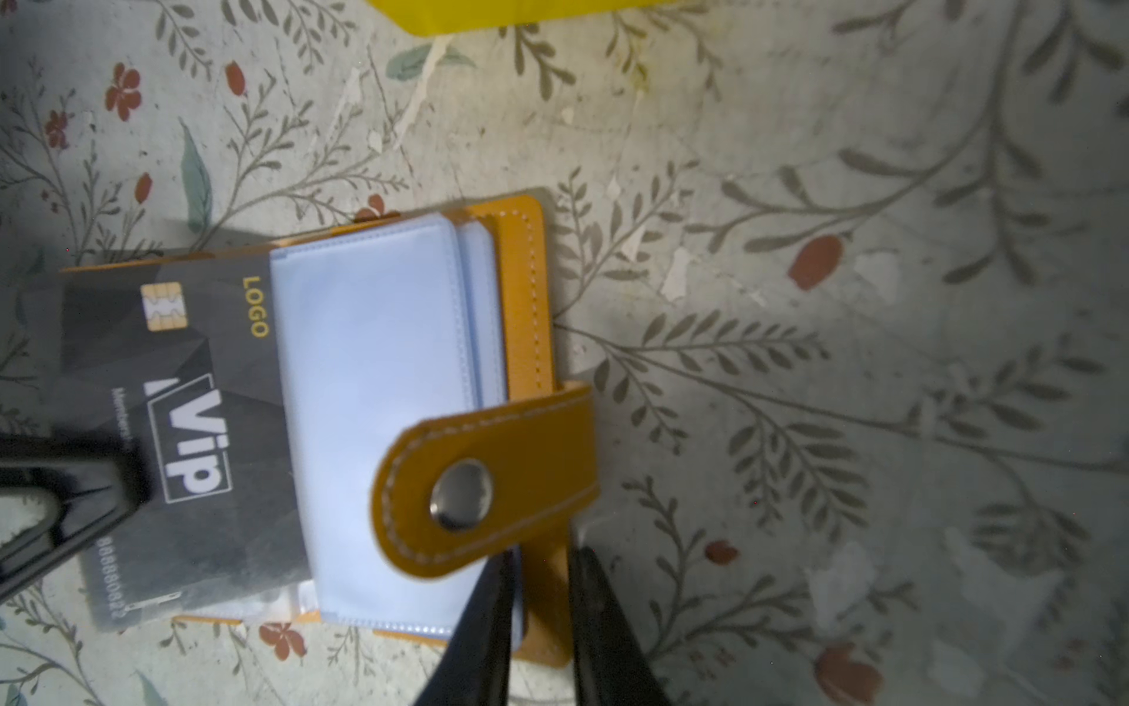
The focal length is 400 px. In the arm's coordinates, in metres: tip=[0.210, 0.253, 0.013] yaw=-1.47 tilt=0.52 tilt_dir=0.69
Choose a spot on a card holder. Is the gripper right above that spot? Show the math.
Card holder: at (520, 294)
Where the gripper would land: (541, 571)
Error right in the image ≈ -0.004 m
Error up in the image ≈ 0.061 m
Image right, in the arm's axes = (cos(yaw), sin(yaw)) = (cos(-1.47), sin(-1.47)) = (0.101, -0.995)
Image up, in the arm's axes = (-sin(yaw), cos(yaw)) = (0.995, 0.101)
Move = error right × image right + error up × image up = -0.004 × (0.101, -0.995) + 0.061 × (0.995, 0.101) = (0.060, 0.010) m
New position = tip + move = (0.210, 0.253) + (0.060, 0.010) = (0.270, 0.263) m
Length of the move = √(0.060² + 0.010²) = 0.061 m
Lined up (within 0.02 m)? 0.061 ≥ 0.02, so no
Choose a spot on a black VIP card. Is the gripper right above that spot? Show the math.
Black VIP card: at (184, 392)
Where the gripper would land: (541, 571)
Error right in the image ≈ -0.093 m
Error up in the image ≈ 0.039 m
Image right, in the arm's axes = (cos(yaw), sin(yaw)) = (cos(-1.47), sin(-1.47)) = (0.101, -0.995)
Image up, in the arm's axes = (-sin(yaw), cos(yaw)) = (0.995, 0.101)
Move = error right × image right + error up × image up = -0.093 × (0.101, -0.995) + 0.039 × (0.995, 0.101) = (0.029, 0.096) m
New position = tip + move = (0.210, 0.253) + (0.029, 0.096) = (0.239, 0.349) m
Length of the move = √(0.029² + 0.096²) = 0.100 m
Lined up (within 0.02 m)? 0.100 ≥ 0.02, so no
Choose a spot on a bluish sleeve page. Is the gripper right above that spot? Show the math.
Bluish sleeve page: at (380, 366)
Where the gripper would land: (541, 571)
Error right in the image ≈ -0.038 m
Error up in the image ≈ 0.045 m
Image right, in the arm's axes = (cos(yaw), sin(yaw)) = (cos(-1.47), sin(-1.47)) = (0.101, -0.995)
Image up, in the arm's axes = (-sin(yaw), cos(yaw)) = (0.995, 0.101)
Move = error right × image right + error up × image up = -0.038 × (0.101, -0.995) + 0.045 × (0.995, 0.101) = (0.041, 0.042) m
New position = tip + move = (0.210, 0.253) + (0.041, 0.042) = (0.251, 0.295) m
Length of the move = √(0.041² + 0.042²) = 0.059 m
Lined up (within 0.02 m)? 0.059 ≥ 0.02, so no
